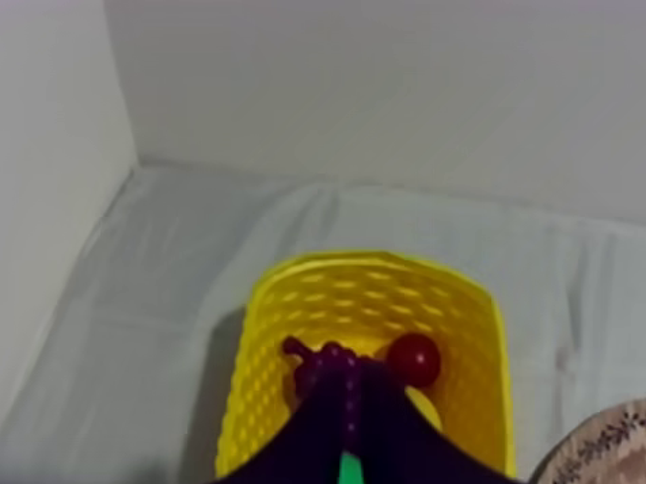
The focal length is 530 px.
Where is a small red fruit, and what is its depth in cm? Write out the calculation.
Location: (413, 359)
Edges: (395, 339), (436, 380)
Size in the image = sqrt((436 - 395)^2 + (380 - 339)^2) = 58 px
True size: about 5.2 cm
Depth = focal length * true size / size in the image = 530 * 5.2 / 58 = 47.5 cm
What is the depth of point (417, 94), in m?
0.569
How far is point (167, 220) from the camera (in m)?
0.616
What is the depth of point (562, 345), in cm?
51.7
